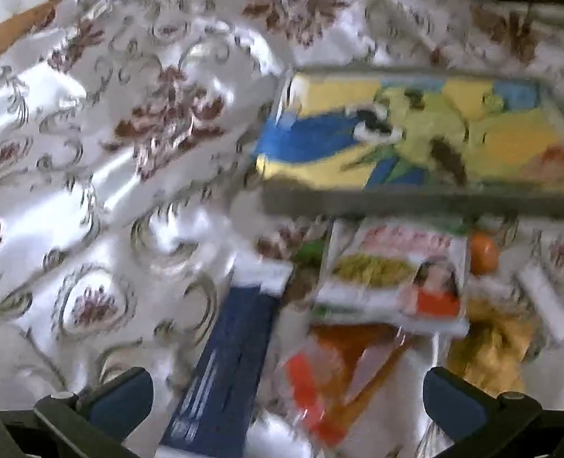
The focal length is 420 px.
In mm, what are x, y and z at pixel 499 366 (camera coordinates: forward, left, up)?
(239, -144, -88)

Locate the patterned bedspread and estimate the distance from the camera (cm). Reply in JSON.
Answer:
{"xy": [70, 197], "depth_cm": 36.6}

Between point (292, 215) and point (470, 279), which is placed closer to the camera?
point (470, 279)

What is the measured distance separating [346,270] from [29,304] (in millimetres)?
229

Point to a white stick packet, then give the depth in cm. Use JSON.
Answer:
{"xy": [547, 297], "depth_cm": 27.0}

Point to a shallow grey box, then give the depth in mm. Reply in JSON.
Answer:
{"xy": [440, 204], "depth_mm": 348}

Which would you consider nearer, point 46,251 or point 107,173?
point 46,251

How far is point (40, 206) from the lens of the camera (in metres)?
0.349

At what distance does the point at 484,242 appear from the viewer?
30.6 cm

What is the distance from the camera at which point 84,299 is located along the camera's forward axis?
0.285 metres

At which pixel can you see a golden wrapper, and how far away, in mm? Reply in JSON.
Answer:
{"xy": [490, 343], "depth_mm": 248}

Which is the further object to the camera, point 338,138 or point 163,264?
point 338,138

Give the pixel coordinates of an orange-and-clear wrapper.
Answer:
[327,388]

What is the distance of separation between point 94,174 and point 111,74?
237mm

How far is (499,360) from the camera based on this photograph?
242mm

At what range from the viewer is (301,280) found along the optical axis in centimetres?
31.6

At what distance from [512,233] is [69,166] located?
17.81 inches

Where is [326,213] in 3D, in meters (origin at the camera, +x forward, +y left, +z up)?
(0.375, -0.040, 0.014)

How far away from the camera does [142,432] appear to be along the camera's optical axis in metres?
0.212

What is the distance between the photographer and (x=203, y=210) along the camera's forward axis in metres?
0.390

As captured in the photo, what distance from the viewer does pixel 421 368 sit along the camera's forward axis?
9.64 inches

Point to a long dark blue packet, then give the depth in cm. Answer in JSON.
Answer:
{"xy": [227, 371], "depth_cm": 24.0}

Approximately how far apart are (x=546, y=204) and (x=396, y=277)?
0.584 ft
